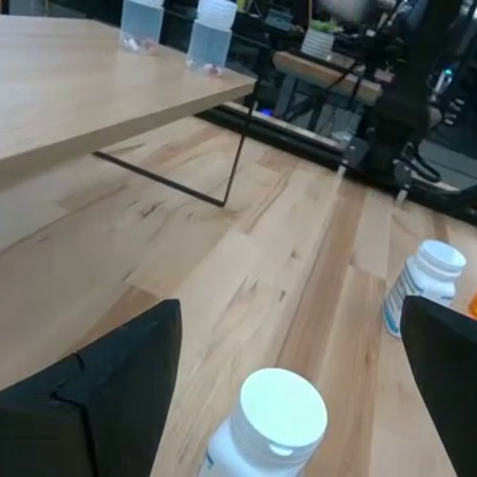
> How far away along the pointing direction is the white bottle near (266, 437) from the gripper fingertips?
1.3 inches.
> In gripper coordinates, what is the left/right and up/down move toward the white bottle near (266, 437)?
0.2 inches to the left / 2.8 inches down.
